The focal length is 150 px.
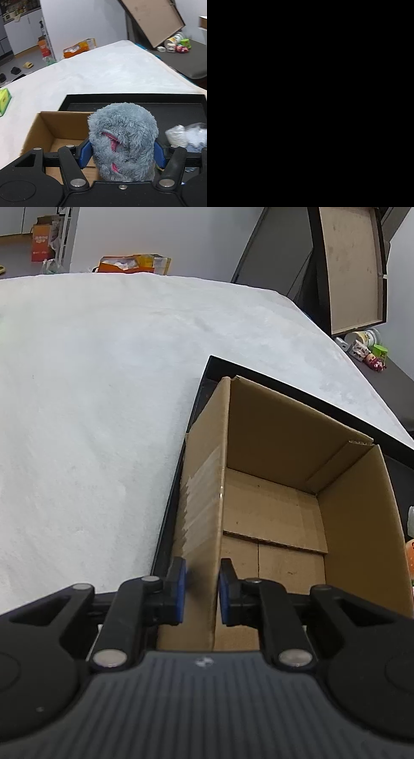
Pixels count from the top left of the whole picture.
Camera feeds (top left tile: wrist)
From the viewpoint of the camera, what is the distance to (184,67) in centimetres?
57.0

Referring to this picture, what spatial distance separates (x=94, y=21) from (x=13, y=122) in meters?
1.39

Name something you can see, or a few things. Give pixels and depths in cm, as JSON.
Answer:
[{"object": "grey plush toy", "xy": [123, 141], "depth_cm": 11.1}]

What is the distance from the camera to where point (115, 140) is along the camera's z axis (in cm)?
11.5

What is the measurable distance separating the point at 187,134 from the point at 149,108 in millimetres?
134

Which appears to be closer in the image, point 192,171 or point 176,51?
point 192,171

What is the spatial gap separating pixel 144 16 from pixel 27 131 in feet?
2.47

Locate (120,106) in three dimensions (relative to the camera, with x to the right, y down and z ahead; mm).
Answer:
(15, 3, 127)

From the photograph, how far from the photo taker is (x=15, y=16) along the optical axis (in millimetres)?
1971

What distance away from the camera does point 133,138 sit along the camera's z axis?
0.11 meters

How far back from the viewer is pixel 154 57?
1.917 feet

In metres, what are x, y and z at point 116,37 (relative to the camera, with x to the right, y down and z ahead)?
(0.132, -0.773, 1.666)

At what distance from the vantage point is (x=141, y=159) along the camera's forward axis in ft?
0.36

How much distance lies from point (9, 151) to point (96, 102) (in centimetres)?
31.3

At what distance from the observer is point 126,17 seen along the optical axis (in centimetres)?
155.8

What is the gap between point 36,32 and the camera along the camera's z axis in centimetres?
224.8

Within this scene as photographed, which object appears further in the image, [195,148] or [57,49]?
[57,49]

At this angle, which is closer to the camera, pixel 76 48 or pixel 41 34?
pixel 76 48
